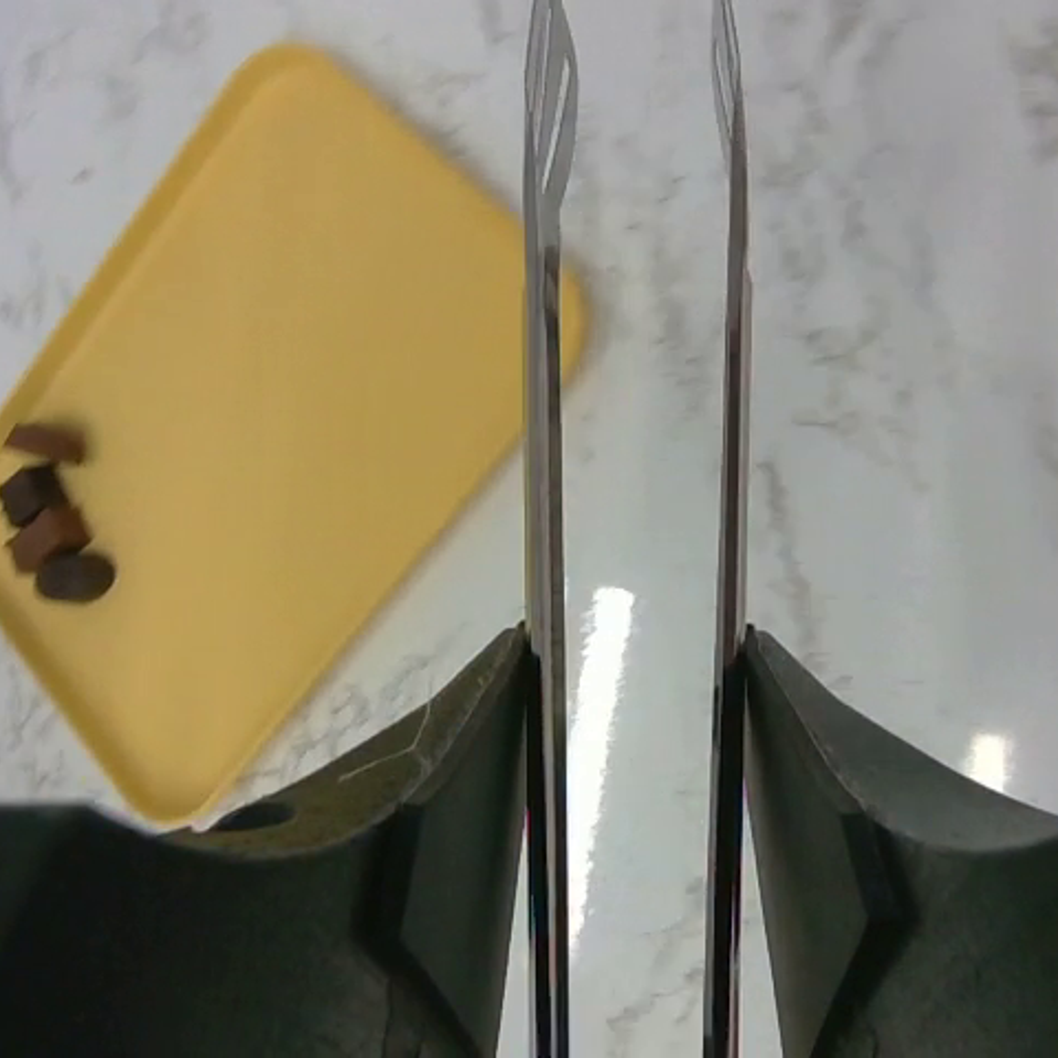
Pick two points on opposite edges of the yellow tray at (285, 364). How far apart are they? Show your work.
Actual size ~ 30.8 cm
Edge pixels: (33, 669), (453, 166)
Apparent size = sqrt((453 - 33)**2 + (669 - 166)**2) = 655 px
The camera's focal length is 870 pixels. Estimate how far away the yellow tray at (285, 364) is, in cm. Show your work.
Distance = focal length * actual size / apparent size = 870 * 30.8 / 655 = 40.9 cm
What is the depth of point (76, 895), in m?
0.034
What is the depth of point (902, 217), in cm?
31.1
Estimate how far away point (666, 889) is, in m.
0.323
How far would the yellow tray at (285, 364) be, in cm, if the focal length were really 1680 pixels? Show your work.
Distance = focal length * actual size / apparent size = 1680 * 30.8 / 655 = 79.0 cm
